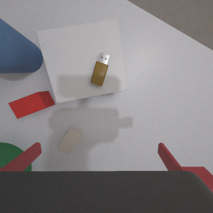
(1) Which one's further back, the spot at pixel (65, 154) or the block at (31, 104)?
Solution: The spot at pixel (65, 154)
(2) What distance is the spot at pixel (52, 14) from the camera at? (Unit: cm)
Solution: ~20.3 centimeters
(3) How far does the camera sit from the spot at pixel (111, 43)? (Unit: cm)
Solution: ~15.2 centimeters
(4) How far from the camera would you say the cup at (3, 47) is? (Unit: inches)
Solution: ~5.1 inches
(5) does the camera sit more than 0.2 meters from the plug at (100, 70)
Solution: No
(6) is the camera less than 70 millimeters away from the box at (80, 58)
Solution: No
